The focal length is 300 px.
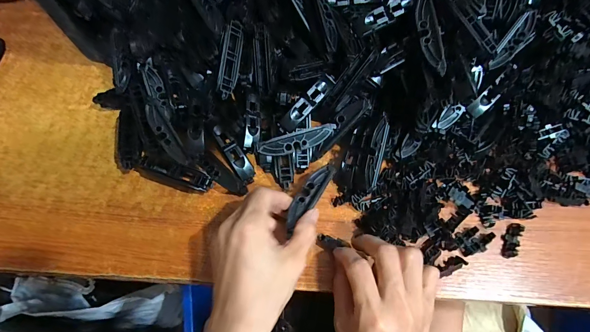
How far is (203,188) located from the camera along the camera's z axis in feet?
0.957

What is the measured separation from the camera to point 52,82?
35.8cm

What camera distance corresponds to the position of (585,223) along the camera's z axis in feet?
0.944

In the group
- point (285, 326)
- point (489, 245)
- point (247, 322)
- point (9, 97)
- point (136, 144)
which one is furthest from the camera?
point (285, 326)

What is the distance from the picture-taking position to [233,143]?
11.74 inches

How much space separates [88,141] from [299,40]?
0.847 feet

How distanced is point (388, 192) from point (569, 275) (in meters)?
0.173

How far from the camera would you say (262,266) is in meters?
0.209

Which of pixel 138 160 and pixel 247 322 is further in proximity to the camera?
pixel 138 160

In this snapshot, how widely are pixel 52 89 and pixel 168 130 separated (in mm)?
176

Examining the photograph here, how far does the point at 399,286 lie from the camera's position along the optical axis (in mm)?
214

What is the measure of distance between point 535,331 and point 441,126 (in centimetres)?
67.7

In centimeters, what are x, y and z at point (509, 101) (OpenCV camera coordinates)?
(21.8, -6.6, 30.3)

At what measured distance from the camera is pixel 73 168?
316 mm

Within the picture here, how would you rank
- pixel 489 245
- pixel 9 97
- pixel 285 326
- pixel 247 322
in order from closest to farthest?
pixel 247 322, pixel 489 245, pixel 9 97, pixel 285 326

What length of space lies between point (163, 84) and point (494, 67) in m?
0.349

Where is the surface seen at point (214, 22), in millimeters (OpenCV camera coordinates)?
(-83, -148, 307)

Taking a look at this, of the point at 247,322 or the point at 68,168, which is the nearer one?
the point at 247,322

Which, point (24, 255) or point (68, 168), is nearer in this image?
point (24, 255)

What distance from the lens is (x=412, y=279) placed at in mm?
219

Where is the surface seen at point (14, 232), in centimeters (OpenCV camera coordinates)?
(-27.3, 6.5, 28.9)

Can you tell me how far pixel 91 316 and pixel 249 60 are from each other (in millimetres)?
569

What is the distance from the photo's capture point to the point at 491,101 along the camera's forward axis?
0.299m
